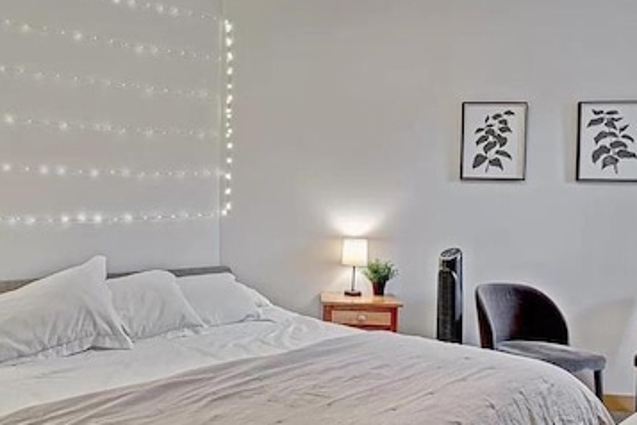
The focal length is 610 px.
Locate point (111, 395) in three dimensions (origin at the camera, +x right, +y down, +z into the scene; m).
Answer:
(-0.69, 0.61, 1.97)

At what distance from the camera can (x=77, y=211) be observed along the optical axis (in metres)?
3.39

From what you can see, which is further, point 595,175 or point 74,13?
point 595,175

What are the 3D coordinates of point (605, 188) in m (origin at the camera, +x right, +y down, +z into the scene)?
(1.73, -0.15, 4.09)

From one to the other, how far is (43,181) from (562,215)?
10.4 feet

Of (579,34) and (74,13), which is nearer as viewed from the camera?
(74,13)

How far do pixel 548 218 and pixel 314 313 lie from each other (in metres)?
1.60

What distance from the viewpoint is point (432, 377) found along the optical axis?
2.34 metres

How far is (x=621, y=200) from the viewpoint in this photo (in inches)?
161

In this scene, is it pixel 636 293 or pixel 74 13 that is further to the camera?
pixel 636 293

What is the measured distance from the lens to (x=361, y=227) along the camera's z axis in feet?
13.9

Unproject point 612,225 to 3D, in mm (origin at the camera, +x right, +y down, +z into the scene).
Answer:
(1769, 83, 4088)

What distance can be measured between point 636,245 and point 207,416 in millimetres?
3178

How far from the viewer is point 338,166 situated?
4.22 m

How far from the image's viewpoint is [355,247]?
4033 millimetres

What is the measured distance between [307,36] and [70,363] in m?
2.72

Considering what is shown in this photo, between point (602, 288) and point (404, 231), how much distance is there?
4.02 ft

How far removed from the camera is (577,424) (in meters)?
2.38

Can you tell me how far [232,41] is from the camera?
4.18 metres

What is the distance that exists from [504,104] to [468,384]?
7.70 feet

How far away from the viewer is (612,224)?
409cm
